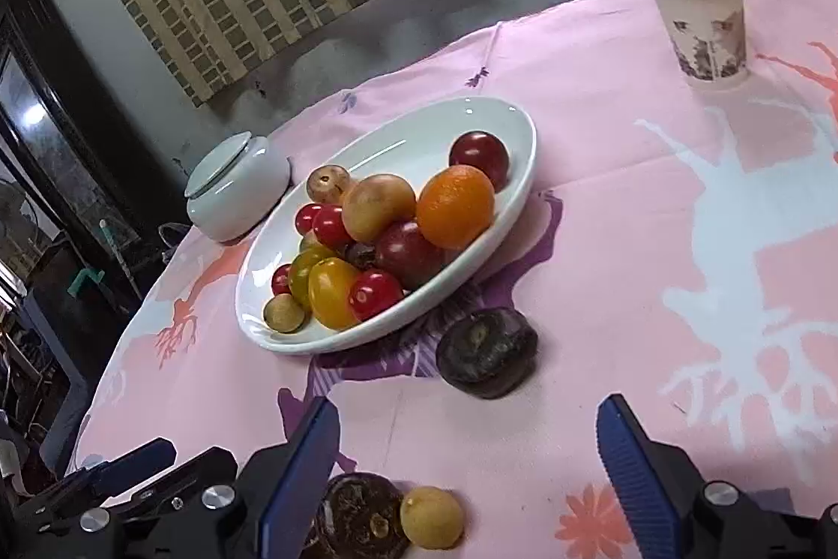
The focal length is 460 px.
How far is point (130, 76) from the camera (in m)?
1.055
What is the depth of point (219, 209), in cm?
45.4
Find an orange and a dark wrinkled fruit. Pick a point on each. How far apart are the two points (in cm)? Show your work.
Orange: pixel (456, 206), depth ≈ 22.5 cm
Dark wrinkled fruit: pixel (486, 353), depth ≈ 20.2 cm
Gap across the image ≈ 7.0 cm
Depth gap = 22.5 − 20.2 = 2.3 cm
Total distance = √(gap across the image² + depth gap²) = √(7.0² + 2.3²) = 7.4 cm
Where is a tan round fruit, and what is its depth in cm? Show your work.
Location: (378, 206)
Edge pixels: (345, 224), (410, 184)
Span in the image = √((410 − 345)² + (224 − 184)²) = 76 px
Actual span ≈ 4.4 cm
Depth = focal length × actual span / span in the image = 460 × 4.4 / 76 = 26.6 cm
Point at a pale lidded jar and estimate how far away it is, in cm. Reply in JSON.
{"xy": [237, 186], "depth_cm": 45.3}
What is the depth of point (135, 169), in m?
1.186
